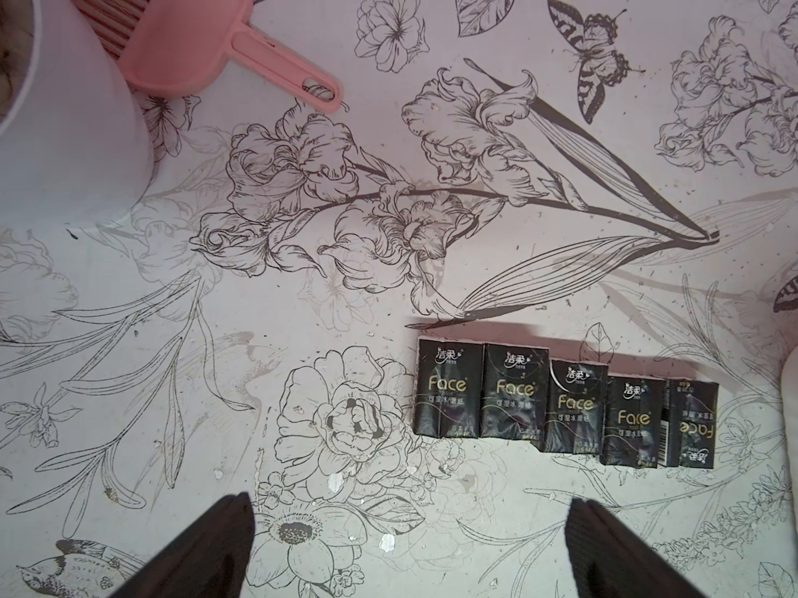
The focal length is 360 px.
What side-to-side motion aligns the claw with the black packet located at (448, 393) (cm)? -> 2.2 cm right
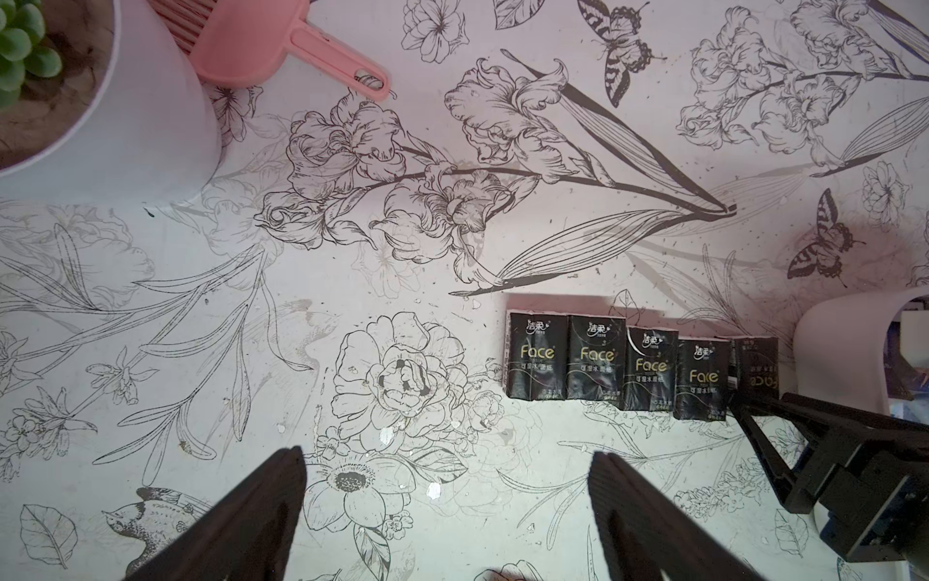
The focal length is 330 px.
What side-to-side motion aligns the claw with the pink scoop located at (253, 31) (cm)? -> 14.8 cm left
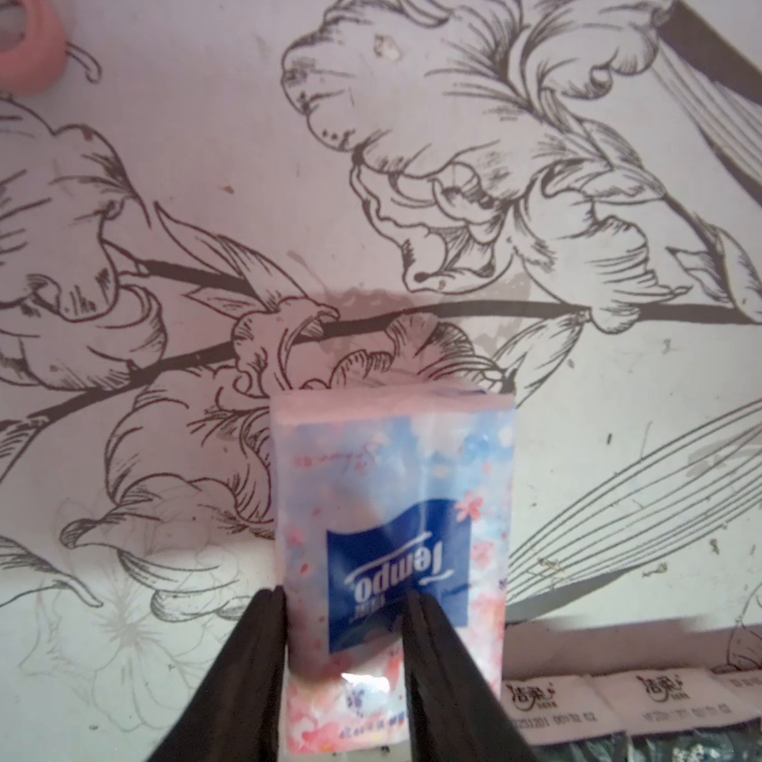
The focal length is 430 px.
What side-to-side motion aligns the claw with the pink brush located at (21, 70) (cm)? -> 6.6 cm left
